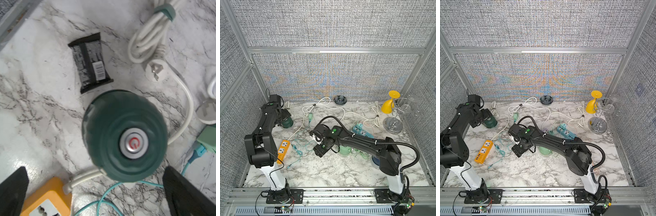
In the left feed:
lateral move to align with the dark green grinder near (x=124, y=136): Right 3 cm
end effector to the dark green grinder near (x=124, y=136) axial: 3 cm
